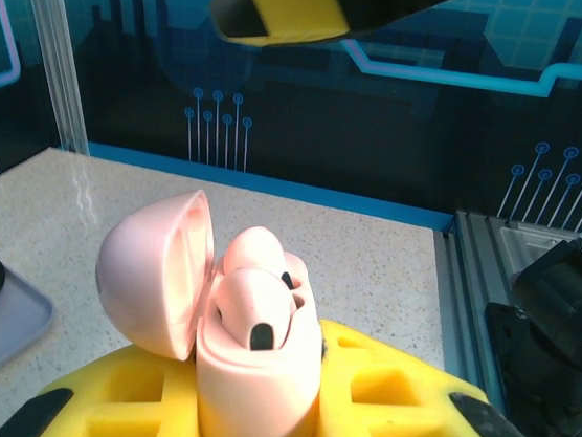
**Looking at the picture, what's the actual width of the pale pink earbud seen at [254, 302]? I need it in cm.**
1.3 cm

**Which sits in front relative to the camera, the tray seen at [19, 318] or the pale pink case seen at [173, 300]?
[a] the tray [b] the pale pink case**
b

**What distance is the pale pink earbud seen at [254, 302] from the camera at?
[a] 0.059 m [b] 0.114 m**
a

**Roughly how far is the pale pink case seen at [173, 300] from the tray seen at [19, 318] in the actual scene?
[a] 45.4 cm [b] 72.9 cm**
a

